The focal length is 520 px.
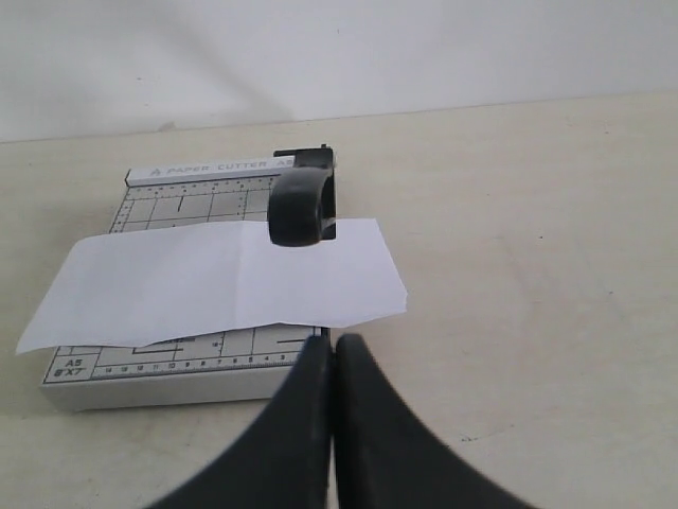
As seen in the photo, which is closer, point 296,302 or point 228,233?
point 296,302

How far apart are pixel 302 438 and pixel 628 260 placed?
0.409 m

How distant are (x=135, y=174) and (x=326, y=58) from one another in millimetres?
235

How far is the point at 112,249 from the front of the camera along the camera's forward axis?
0.420 meters

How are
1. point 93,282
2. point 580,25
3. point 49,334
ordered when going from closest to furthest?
1. point 49,334
2. point 93,282
3. point 580,25

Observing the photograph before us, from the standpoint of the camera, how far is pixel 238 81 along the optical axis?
58.5 cm

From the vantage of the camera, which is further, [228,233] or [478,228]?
[478,228]

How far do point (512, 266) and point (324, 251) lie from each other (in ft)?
0.495

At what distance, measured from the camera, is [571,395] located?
334 millimetres

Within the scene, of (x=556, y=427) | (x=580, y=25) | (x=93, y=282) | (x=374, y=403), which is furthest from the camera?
(x=580, y=25)

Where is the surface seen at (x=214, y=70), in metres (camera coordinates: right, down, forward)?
(-0.131, -0.170, 0.577)

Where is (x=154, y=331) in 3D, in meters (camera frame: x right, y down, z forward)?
(-0.120, 0.071, 0.351)

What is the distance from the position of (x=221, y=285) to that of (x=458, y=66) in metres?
0.361

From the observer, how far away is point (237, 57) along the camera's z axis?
1.857 feet

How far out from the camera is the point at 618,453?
306 mm

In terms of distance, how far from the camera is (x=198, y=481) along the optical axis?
65 millimetres

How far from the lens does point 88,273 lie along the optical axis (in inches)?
15.84

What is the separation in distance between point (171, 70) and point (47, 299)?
0.973 ft

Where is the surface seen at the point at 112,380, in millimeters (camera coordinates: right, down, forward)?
(-138, 97, 330)

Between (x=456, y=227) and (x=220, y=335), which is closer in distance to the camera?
(x=220, y=335)

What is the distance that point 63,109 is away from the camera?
61.2 centimetres

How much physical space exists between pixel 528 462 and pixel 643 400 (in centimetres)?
8.7

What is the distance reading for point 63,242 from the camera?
0.490 meters
